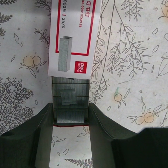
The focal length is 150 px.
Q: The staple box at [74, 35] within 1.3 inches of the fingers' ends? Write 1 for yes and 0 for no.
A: 0
